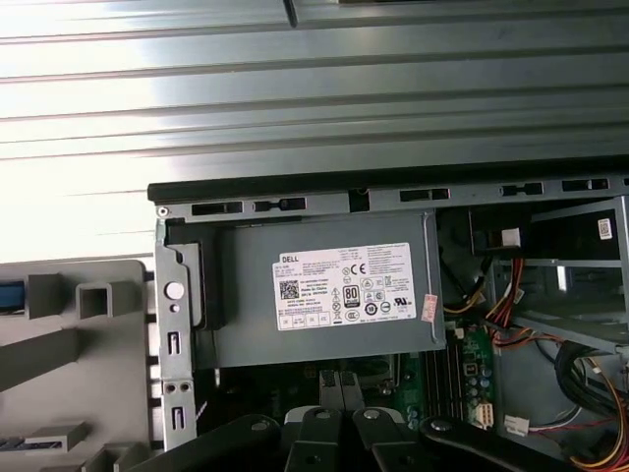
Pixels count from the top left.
In camera coordinates, the labelled power-supply box seen at (324, 296) has a depth of 21.6cm.
Pixel (545, 275) appears at a camera distance of 36.9cm.
The distance from the camera to pixel (106, 59) is 37.9cm.
Weighing pixel (413, 454) against the grey fixture seen at (69, 335) for camera distance, the nearer is pixel (413, 454).
Pixel (22, 407) has a depth from the camera of 35.5cm.
